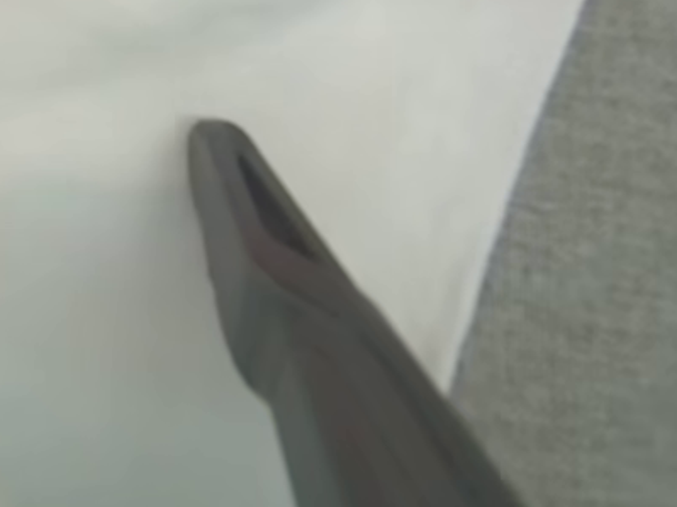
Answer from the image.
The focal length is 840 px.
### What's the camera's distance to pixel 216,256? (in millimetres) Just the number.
89

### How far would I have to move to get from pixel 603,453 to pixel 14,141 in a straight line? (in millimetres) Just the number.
75

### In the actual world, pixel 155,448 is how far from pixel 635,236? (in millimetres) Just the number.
61

